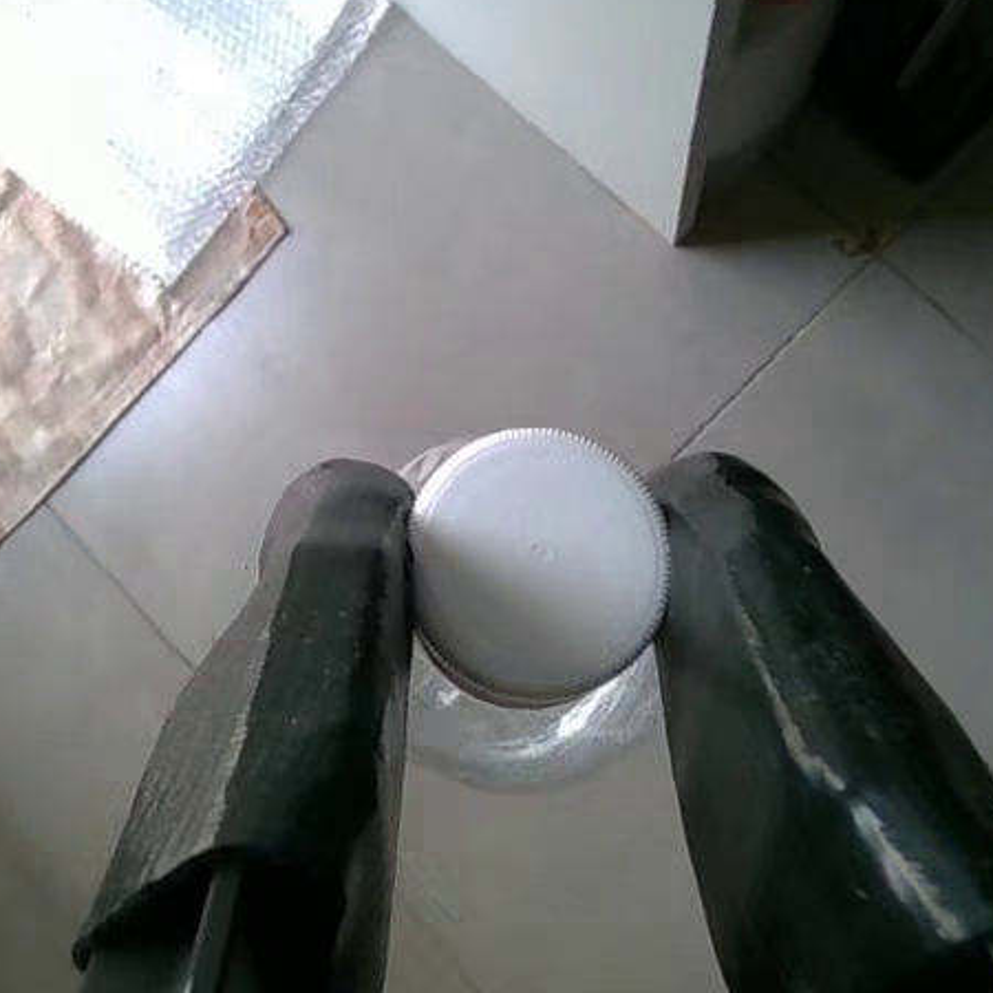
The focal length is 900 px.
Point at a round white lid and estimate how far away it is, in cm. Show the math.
Location: (539, 550)
Opposite edges: (539, 431), (539, 705)
Span in pixels = 705 - 431 = 274 px
Physical span ≈ 2.7 cm
Depth = focal length × physical span / span in pixels = 900 × 2.7 / 274 = 8.9 cm
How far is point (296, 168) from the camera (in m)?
0.70
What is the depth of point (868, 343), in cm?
62.8
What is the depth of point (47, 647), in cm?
75.1
